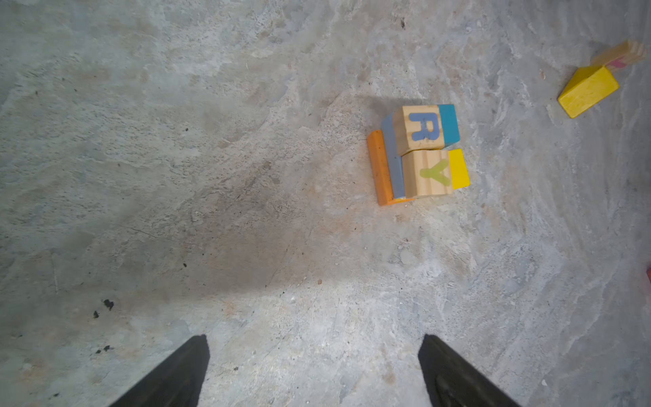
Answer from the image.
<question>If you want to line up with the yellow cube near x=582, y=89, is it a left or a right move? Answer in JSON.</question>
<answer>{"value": "right"}</answer>
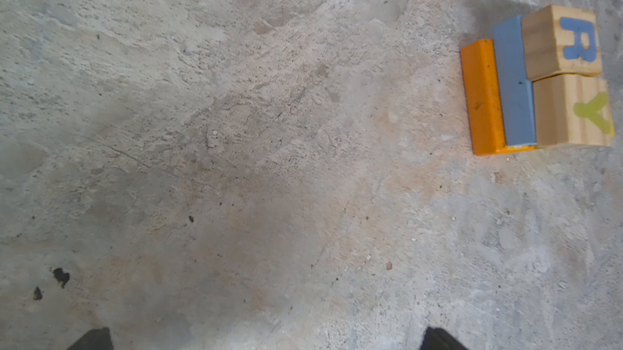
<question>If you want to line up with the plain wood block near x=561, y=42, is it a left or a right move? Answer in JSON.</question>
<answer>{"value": "right"}</answer>
